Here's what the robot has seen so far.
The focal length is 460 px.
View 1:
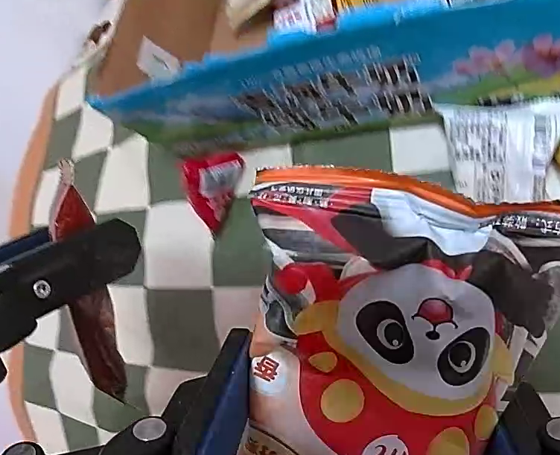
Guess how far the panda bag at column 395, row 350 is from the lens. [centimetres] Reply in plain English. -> Along the camera's viewing axis, the panda bag at column 395, row 350 is 8.4 cm out.
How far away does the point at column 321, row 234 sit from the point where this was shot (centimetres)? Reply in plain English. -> The estimated depth of the point at column 321, row 234 from the camera is 9.0 cm.
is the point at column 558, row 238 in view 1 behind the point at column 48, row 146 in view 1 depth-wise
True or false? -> false
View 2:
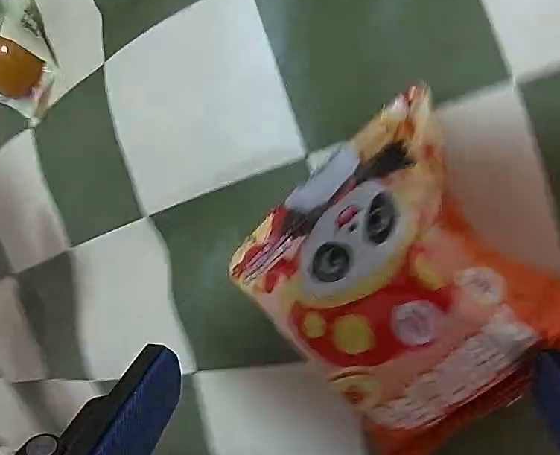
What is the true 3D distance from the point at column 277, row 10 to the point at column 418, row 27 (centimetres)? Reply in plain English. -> The point at column 277, row 10 and the point at column 418, row 27 are 4.8 cm apart.
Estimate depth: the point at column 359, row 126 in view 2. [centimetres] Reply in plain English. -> The point at column 359, row 126 in view 2 sits 14.0 cm from the camera.
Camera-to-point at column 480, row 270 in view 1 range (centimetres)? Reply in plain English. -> The z-distance from the camera to the point at column 480, row 270 in view 1 is 7.8 cm.
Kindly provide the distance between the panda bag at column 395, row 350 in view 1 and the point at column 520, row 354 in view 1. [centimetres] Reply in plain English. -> Taking depth into account, the panda bag at column 395, row 350 in view 1 and the point at column 520, row 354 in view 1 are 2.4 cm apart.
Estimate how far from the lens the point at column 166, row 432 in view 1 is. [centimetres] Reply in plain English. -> The z-distance from the camera to the point at column 166, row 432 in view 1 is 8.1 cm.
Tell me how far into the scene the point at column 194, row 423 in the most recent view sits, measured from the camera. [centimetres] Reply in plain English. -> The range from the camera to the point at column 194, row 423 in the most recent view is 19.6 cm.
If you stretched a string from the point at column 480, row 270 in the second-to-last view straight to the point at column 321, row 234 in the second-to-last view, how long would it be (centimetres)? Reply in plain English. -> In the real scene, the point at column 480, row 270 in the second-to-last view and the point at column 321, row 234 in the second-to-last view are separated by 3.1 cm, point to point.
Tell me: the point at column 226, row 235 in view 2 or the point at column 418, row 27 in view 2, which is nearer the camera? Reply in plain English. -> Between the point at column 418, row 27 in view 2 and the point at column 226, row 235 in view 2, the nearer to the camera turns out to be the point at column 418, row 27 in view 2.
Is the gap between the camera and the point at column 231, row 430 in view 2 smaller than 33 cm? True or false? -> true
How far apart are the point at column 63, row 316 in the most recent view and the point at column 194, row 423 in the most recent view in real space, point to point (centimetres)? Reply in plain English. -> The distance separating the point at column 63, row 316 in the most recent view and the point at column 194, row 423 in the most recent view is roughly 9.7 cm.
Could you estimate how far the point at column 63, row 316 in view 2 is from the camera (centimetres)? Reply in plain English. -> The distance from the camera to the point at column 63, row 316 in view 2 is 23.3 cm.
